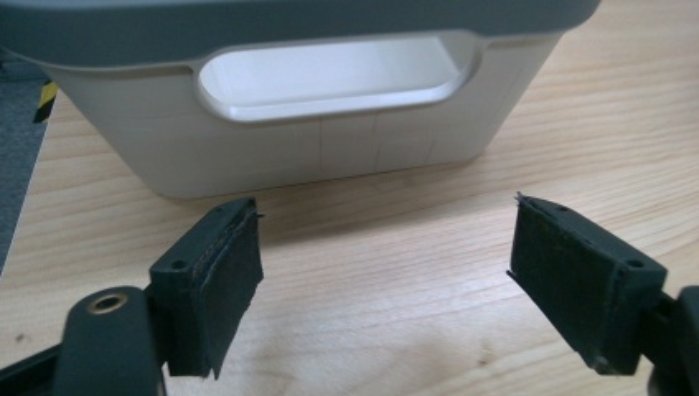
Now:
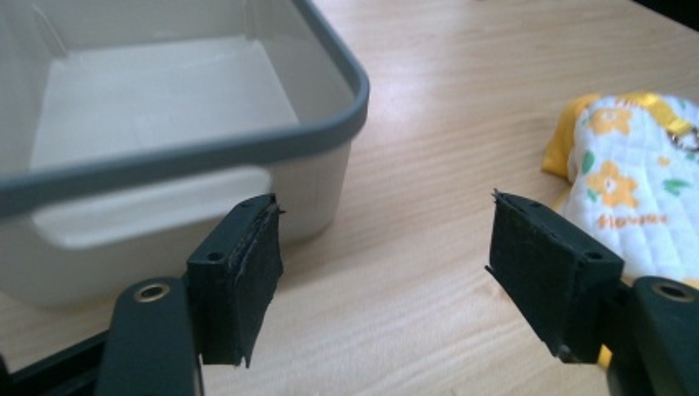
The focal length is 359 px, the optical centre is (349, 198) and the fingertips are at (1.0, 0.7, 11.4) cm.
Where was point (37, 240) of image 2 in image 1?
[197, 102]
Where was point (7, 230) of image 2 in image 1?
[171, 80]
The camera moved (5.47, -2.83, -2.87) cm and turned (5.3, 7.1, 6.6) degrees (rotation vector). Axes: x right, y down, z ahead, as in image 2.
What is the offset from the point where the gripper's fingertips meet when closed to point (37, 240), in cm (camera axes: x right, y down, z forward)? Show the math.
In image 1: (197, 102)
Lens distortion: small
With the camera's turn undone = (197, 102) rotated by (-5.3, -7.1, -6.6) degrees = (136, 153)
Disparity in x = 136 − 37 = 99 px
Pixels from centre = 136 − 349 = -213 px
Depth = (focal length × move right − pixels from centre × move ahead) / disparity = (359 × 5.47 − (-213) × (-2.87)) / 99 = (1963.73 − 611.31) / 99 = 1352.42 / 99 = 13.7 cm
Right of the camera ≈ -12.1 cm
Down from the camera ≈ 1.6 cm
Offset = (right, down, depth) − fingertips = (-12.1, 1.6, 13.7) − (1.0, 0.7, 11.4) = (-13.1, 0.9, 2.3) cm
Between the fingers? no
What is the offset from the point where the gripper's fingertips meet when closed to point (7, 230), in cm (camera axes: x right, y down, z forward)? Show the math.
In image 1: (171, 80)
Lens distortion: small
With the camera's turn undone = (171, 80) rotated by (-5.3, -7.1, -6.6) degrees = (105, 133)
Disparity in x = 105 − 7 = 98 px
Pixels from centre = 105 − 349 = -244 px
Depth = (focal length × move right − pixels from centre × move ahead) / disparity = (359 × 5.47 − (-244) × (-2.87)) / 98 = (1963.73 − 700.28) / 98 = 1263.45 / 98 = 12.9 cm
Right of the camera = (x − centre x) × depth / focal length = (7 − 349) × 12.9 / 359 = -12.3 cm
Down from the camera = (y − centre y) × depth / focal length = (230 − 198) × 12.9 / 359 = 1.1 cm
Offset = (right, down, depth) − fingertips = (-12.3, 1.1, 12.9) − (1.0, 0.7, 11.4) = (-13.3, 0.4, 1.5) cm
Between the fingers? no
